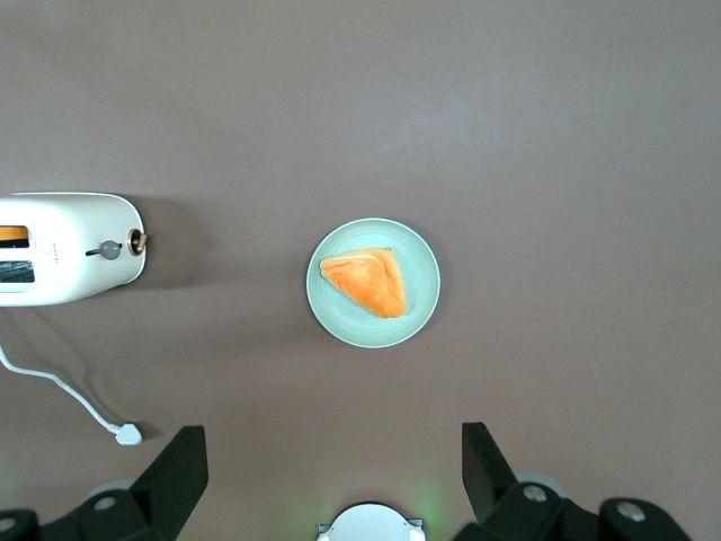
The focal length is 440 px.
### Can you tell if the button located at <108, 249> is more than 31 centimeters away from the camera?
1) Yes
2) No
1

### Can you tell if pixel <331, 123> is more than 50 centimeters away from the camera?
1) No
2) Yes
2

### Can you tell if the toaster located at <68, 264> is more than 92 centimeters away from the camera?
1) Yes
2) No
2

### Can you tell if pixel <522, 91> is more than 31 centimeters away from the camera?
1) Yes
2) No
1

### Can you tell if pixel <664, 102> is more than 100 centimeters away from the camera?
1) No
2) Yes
1

